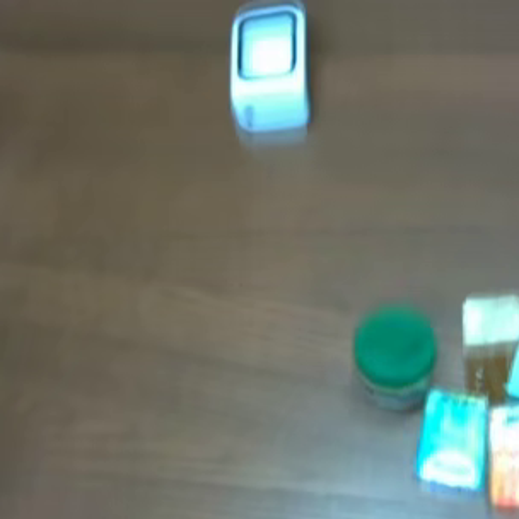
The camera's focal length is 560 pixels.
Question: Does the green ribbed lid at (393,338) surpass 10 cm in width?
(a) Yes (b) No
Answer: (b)

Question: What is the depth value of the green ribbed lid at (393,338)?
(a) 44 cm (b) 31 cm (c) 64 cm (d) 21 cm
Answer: (a)

